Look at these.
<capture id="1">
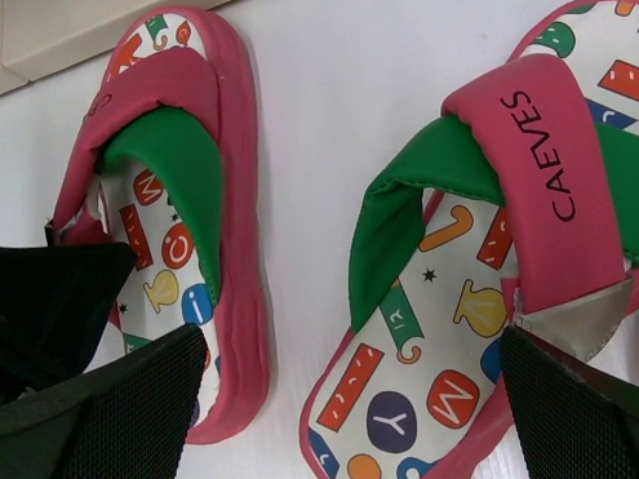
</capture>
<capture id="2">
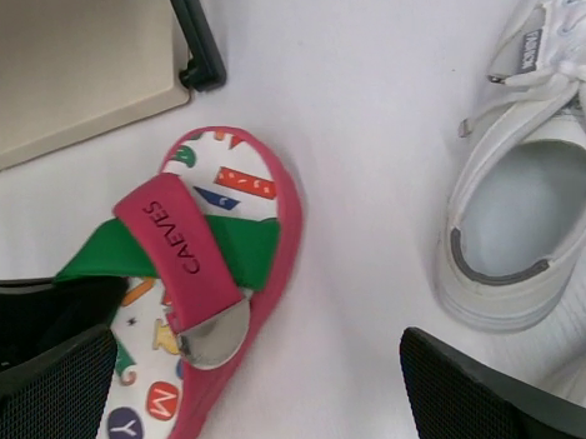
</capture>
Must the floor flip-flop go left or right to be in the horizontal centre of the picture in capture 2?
Right.
